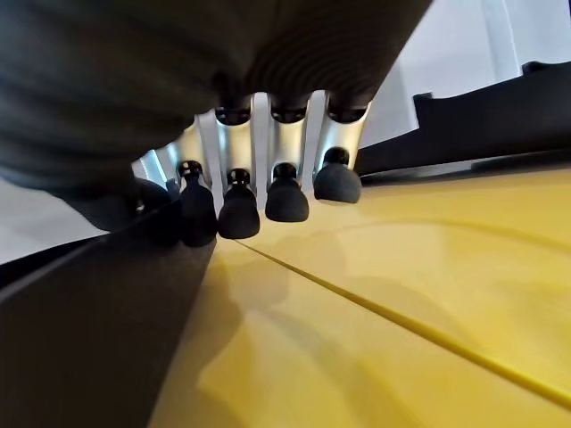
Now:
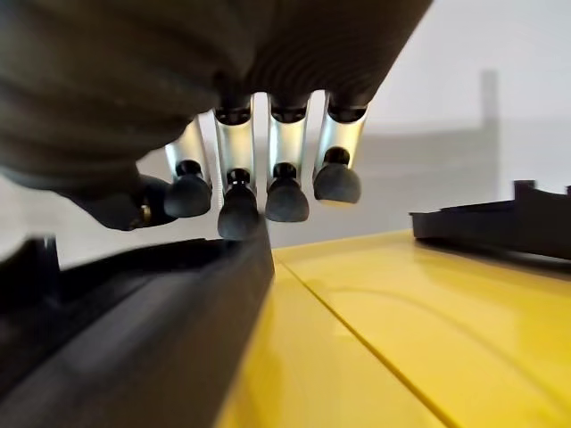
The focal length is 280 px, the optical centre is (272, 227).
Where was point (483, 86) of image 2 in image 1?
hidden
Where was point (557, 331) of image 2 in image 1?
[493, 236]
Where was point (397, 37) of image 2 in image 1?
on the gripper
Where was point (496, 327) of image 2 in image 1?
[439, 248]
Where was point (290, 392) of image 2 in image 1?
[256, 374]
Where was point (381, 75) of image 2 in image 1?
on the gripper
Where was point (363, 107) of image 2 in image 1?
on the gripper
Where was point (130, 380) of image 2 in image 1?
on the gripper
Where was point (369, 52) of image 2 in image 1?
on the gripper
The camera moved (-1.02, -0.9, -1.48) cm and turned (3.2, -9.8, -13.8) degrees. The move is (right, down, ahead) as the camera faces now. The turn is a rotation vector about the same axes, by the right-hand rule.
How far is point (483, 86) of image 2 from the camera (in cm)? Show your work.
Same point in image 1: hidden, so can't triangulate
Depth by eye ≈ 74.1 cm
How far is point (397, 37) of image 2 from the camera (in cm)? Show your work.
Same point in image 1: it moves with the camera, so can't triangulate
Depth by eye ≈ 7.0 cm
